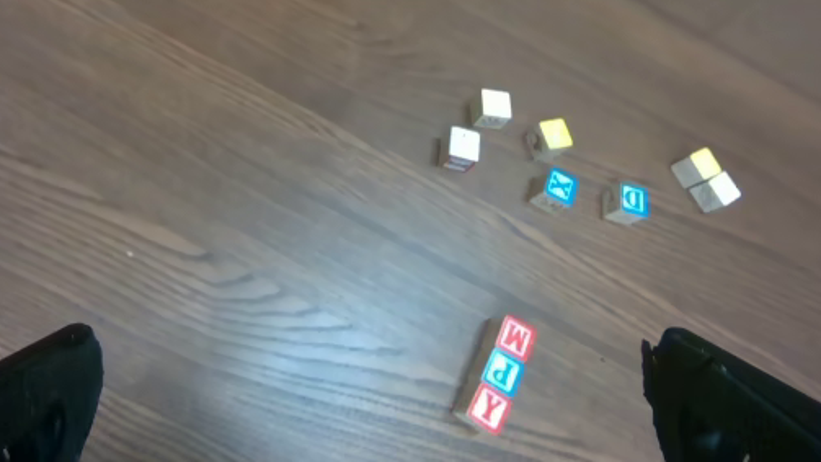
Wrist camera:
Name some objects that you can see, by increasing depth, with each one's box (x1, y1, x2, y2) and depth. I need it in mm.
- white cube: [439, 126, 480, 171], 498 mm
- white cube: [470, 88, 513, 129], 522 mm
- white cube: [689, 171, 741, 214], 559 mm
- white cube: [671, 147, 721, 189], 567 mm

